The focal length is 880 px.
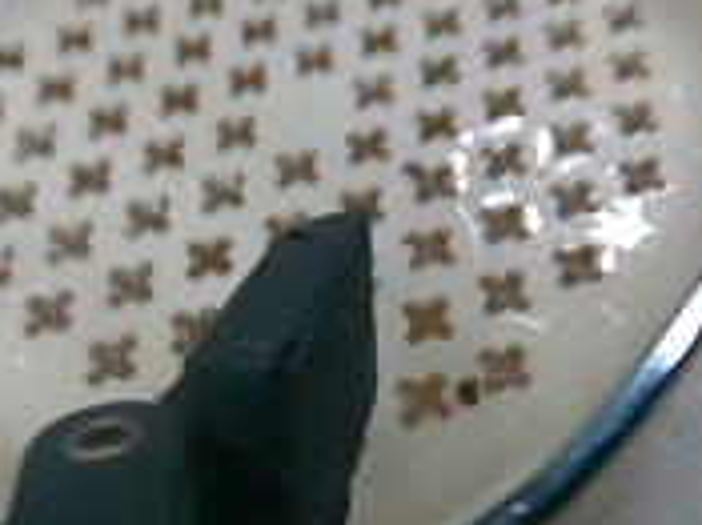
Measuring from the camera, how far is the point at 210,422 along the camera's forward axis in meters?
0.073

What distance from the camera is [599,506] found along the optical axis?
0.201 meters

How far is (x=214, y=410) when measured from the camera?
7.2 centimetres

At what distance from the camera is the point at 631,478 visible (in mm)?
203

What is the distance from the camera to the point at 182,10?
0.548ft

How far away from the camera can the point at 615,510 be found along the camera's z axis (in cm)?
20.0

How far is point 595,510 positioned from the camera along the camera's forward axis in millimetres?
201

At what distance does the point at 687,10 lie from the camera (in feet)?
0.427
